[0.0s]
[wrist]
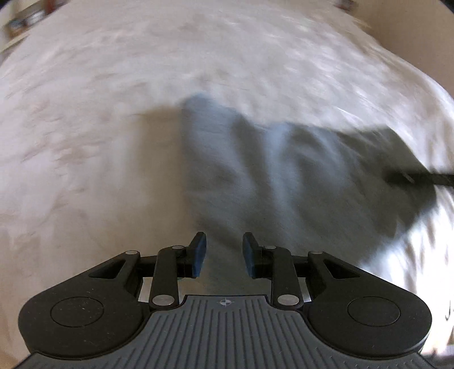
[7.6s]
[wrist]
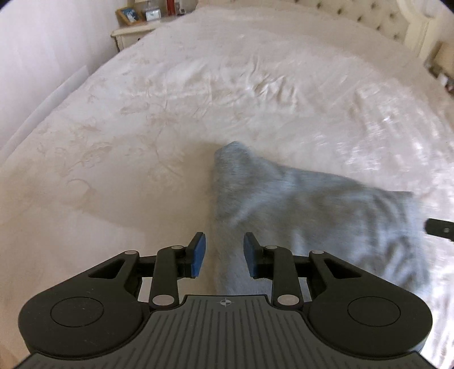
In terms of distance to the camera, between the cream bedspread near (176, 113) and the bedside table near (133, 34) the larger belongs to the bedside table.
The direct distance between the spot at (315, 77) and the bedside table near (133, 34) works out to 148 cm.
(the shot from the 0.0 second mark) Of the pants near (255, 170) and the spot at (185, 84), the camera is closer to the pants near (255, 170).
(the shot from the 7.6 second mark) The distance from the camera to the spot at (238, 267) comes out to 20 cm.
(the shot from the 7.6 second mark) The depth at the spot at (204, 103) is 39 cm.
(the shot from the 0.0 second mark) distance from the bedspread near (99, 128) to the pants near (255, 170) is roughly 21 cm
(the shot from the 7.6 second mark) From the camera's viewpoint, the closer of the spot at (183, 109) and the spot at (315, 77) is the spot at (183, 109).
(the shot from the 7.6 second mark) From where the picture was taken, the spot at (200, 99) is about 39 cm away.
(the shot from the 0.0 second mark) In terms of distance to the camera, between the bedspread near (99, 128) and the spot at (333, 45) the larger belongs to the spot at (333, 45).
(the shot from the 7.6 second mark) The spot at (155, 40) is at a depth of 59 cm.
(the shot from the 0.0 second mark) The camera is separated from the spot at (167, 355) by 4 cm.
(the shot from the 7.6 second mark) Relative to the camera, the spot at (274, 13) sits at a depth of 88 cm.
